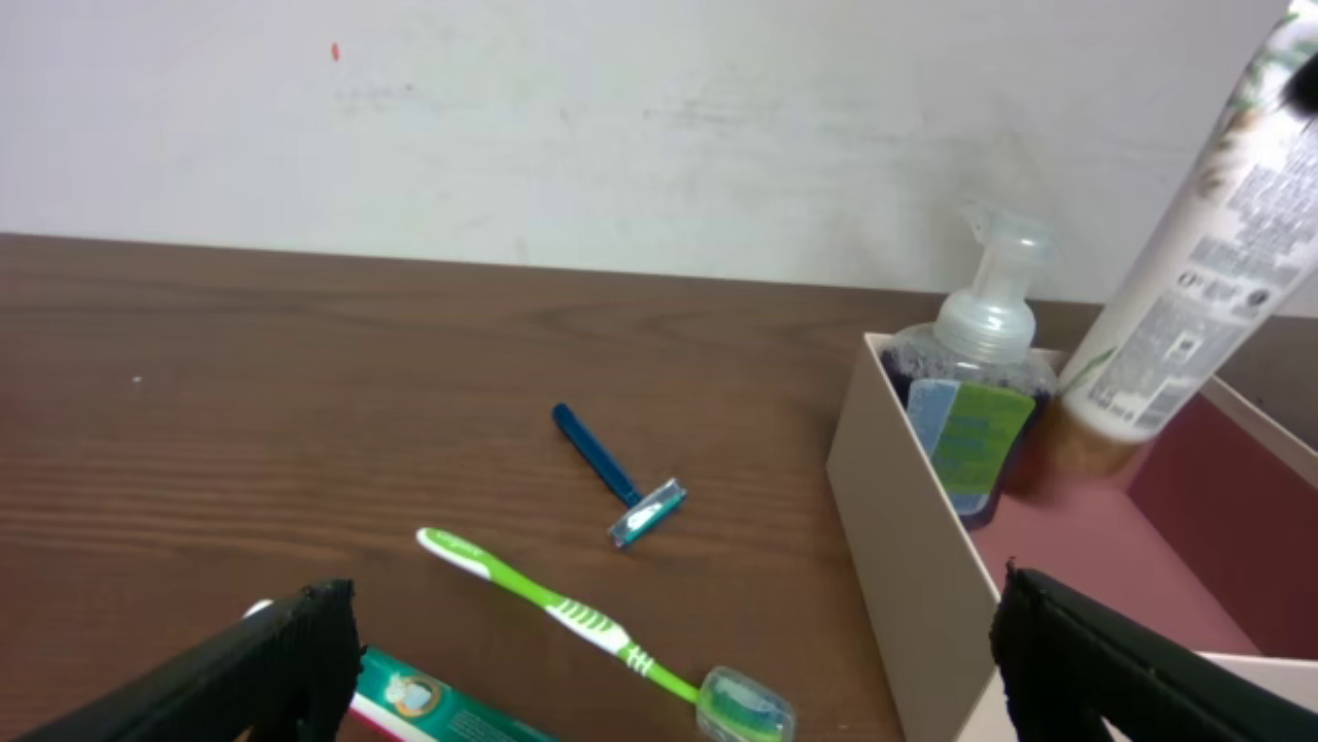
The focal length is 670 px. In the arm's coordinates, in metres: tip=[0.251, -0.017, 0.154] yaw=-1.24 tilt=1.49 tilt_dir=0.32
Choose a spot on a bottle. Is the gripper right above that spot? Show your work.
Bottle: pixel (977, 388)
Spot straight below the gripper: below the picture
Error right in the picture: about 0.154 m
Error up in the picture: about 0.195 m
Picture right, in the arm's axes = (cos(yaw), sin(yaw)) = (cos(-1.24), sin(-1.24)) = (0.325, -0.946)
Picture up, in the arm's axes = (-sin(yaw), cos(yaw)) = (0.946, 0.325)
Move = error right * picture right + error up * picture up = 0.154 * (0.325, -0.946) + 0.195 * (0.946, 0.325) = (0.235, -0.082) m
New position = tip + move = (0.251, -0.017) + (0.235, -0.082) = (0.486, -0.099) m
Distance to move = sqrt(0.235^2 + (-0.082)^2) = 0.249 m
Lined up (within 0.02 m)? 0.249 >= 0.02, so no
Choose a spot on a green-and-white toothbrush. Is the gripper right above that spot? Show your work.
Green-and-white toothbrush: pixel (744, 712)
Spot straight below the gripper: below the picture
Error right in the picture: about 0.048 m
Error up in the picture: about 0.080 m
Picture right, in the arm's axes = (cos(yaw), sin(yaw)) = (cos(-1.24), sin(-1.24)) = (0.325, -0.946)
Picture up, in the arm's axes = (-sin(yaw), cos(yaw)) = (0.946, 0.325)
Move = error right * picture right + error up * picture up = 0.048 * (0.325, -0.946) + 0.080 * (0.946, 0.325) = (0.091, -0.019) m
New position = tip + move = (0.251, -0.017) + (0.091, -0.019) = (0.342, -0.036) m
Distance to move = sqrt(0.091^2 + (-0.019)^2) = 0.093 m
Lined up (within 0.02 m)? 0.093 >= 0.02, so no
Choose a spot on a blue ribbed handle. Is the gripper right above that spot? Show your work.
Blue ribbed handle: pixel (602, 462)
Spot straight below the gripper: below the picture
Error right in the picture: about -0.014 m
Error up in the picture: about 0.228 m
Picture right, in the arm's axes = (cos(yaw), sin(yaw)) = (cos(-1.24), sin(-1.24)) = (0.325, -0.946)
Picture up, in the arm's axes = (-sin(yaw), cos(yaw)) = (0.946, 0.325)
Move = error right * picture right + error up * picture up = -0.014 * (0.325, -0.946) + 0.228 * (0.946, 0.325) = (0.211, 0.087) m
New position = tip + move = (0.251, -0.017) + (0.211, 0.087) = (0.462, 0.070) m
Distance to move = sqrt(0.211^2 + 0.087^2) = 0.228 m
Lined up (within 0.02 m)? 0.228 >= 0.02, so no
